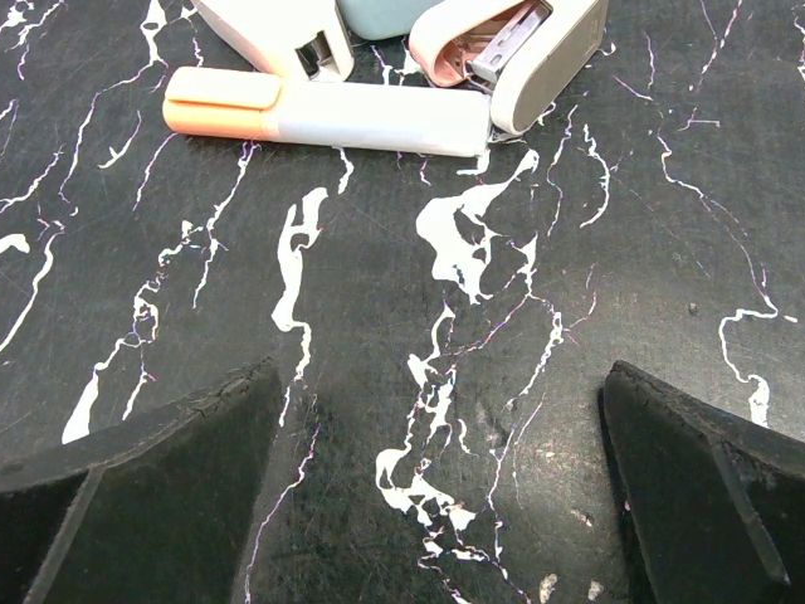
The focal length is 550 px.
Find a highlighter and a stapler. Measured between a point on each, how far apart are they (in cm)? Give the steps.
Highlighter: at (225, 103), depth ≈ 18.6 cm
Stapler: at (513, 47), depth ≈ 17.2 cm
Gap across the image ≈ 9.8 cm
Depth gap = 18.6 - 17.2 = 1.4 cm
Distance = sqrt(gap across the image^2 + depth gap^2) = sqrt(9.8^2 + 1.4^2) = 9.9 cm
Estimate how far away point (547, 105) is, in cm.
18.8
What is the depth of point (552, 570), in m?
0.14
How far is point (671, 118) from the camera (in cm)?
18.5
